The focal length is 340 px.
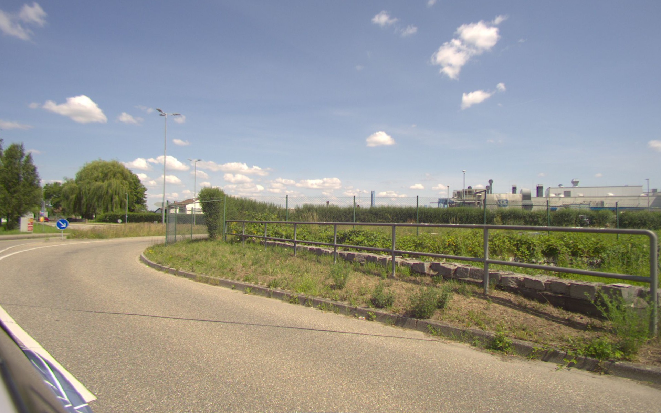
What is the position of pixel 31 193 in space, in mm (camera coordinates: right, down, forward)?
(-34883, -1300, 40736)

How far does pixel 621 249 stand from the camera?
13.0 meters

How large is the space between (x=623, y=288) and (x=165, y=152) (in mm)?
30777

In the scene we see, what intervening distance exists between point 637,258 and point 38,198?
53.5 m

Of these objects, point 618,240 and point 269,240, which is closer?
point 269,240

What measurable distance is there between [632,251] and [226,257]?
1570 centimetres

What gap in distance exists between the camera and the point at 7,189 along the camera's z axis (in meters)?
38.8

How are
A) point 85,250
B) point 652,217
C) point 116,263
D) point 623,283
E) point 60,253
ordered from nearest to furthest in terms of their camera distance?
point 116,263, point 623,283, point 60,253, point 85,250, point 652,217

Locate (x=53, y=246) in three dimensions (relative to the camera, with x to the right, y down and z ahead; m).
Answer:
(-12.87, 1.91, 16.27)

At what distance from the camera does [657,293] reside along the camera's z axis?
11.3 m

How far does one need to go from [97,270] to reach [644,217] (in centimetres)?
3715

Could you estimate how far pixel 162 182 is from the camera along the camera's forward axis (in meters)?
29.4

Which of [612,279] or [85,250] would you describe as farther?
[85,250]

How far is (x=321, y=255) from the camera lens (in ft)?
29.6

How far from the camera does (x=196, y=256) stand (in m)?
11.3

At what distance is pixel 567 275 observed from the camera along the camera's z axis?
13.3 metres

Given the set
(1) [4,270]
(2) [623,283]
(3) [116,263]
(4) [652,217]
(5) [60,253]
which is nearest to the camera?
(1) [4,270]

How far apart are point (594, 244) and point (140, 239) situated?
2540 cm

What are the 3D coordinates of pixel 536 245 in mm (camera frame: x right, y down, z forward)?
(8567, 1594, 13943)

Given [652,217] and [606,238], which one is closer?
[606,238]

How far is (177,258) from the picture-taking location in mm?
10631

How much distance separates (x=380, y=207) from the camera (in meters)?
33.1

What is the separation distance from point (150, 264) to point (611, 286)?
49.1 feet
